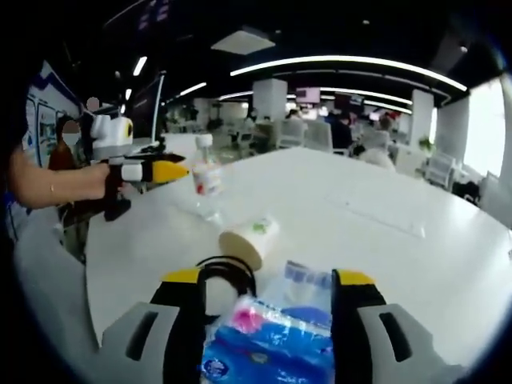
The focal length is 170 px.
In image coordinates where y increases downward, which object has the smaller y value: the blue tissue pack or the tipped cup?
the tipped cup
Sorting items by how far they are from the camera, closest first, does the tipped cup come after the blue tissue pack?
yes
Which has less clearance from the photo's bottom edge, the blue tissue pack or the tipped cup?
the blue tissue pack
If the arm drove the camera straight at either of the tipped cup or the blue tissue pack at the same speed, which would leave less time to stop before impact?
the blue tissue pack
